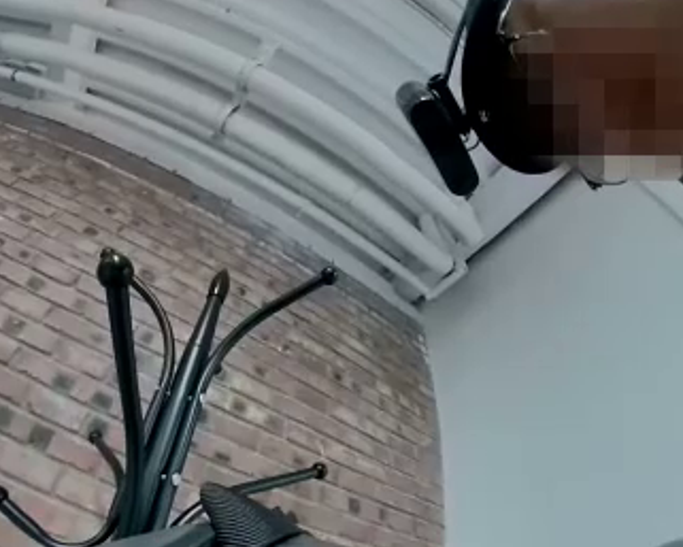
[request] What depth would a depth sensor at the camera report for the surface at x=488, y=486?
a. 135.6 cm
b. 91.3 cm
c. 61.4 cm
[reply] b
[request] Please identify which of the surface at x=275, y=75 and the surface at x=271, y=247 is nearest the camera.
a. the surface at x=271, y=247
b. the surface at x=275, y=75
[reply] b
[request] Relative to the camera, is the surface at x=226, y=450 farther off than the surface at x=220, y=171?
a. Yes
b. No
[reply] b
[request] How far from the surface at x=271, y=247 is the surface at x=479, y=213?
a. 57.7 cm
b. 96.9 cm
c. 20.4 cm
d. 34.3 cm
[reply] b
